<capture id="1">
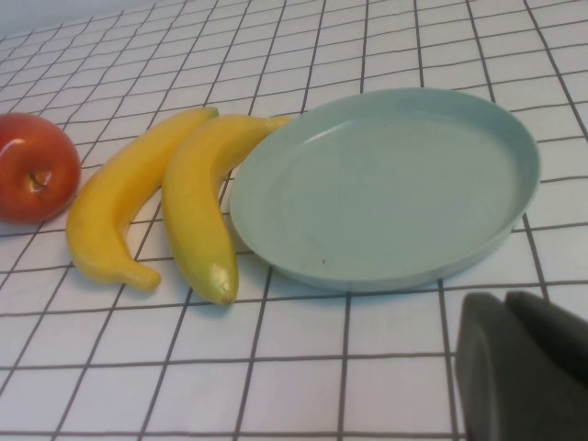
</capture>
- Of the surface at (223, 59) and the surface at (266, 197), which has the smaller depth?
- The surface at (266, 197).
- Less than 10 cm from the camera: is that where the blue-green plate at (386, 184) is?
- No.
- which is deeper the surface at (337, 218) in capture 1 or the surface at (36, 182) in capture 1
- The surface at (36, 182) in capture 1.
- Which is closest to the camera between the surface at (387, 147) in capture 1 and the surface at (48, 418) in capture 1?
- The surface at (48, 418) in capture 1.
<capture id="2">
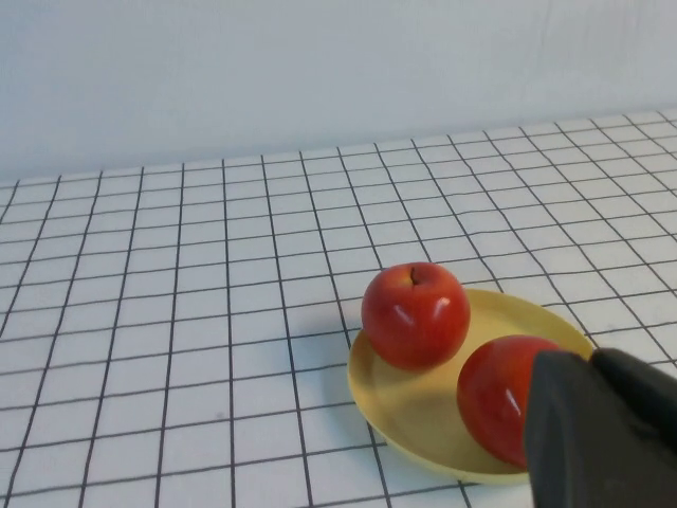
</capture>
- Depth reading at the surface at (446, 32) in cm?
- 71.4 cm.
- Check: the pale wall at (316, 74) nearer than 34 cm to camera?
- No.
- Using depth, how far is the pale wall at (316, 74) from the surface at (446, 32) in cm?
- 15.1 cm.
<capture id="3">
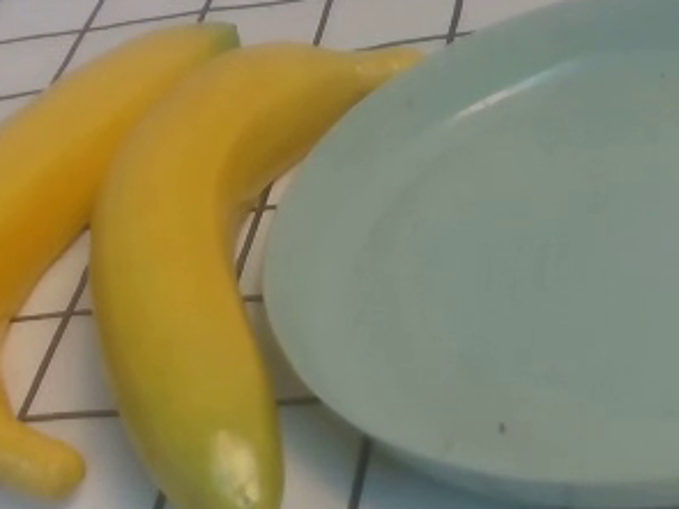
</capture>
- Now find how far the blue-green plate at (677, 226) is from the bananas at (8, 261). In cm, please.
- 17.1 cm.
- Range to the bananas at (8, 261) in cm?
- 36.9 cm.
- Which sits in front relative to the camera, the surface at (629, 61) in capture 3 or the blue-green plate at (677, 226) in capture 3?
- The blue-green plate at (677, 226) in capture 3.
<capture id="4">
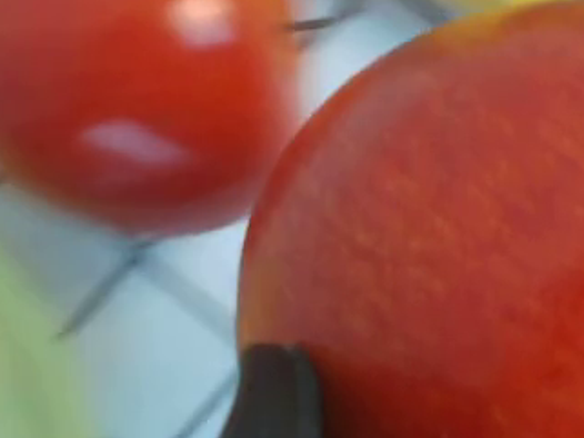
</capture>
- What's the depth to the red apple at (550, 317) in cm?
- 9.6 cm.
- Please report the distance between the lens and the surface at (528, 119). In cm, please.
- 10.3 cm.
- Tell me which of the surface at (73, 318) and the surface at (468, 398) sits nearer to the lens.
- The surface at (468, 398).
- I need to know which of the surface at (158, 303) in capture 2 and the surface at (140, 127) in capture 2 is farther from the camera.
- The surface at (140, 127) in capture 2.
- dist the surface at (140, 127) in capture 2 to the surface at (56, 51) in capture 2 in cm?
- 11.4 cm.
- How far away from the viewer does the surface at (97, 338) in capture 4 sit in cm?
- 28.5 cm.
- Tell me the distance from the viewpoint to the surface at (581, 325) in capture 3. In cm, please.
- 31.3 cm.
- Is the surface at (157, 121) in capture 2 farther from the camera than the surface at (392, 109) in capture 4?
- Yes.
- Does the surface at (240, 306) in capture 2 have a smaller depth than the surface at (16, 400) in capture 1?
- No.
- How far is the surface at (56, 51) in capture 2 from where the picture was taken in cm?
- 67.6 cm.
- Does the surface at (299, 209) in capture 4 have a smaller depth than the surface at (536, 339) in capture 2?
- Yes.
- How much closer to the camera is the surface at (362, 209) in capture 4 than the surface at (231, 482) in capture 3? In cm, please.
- 17.1 cm.
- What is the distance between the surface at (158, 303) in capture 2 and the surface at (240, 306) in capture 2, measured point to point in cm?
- 7.4 cm.
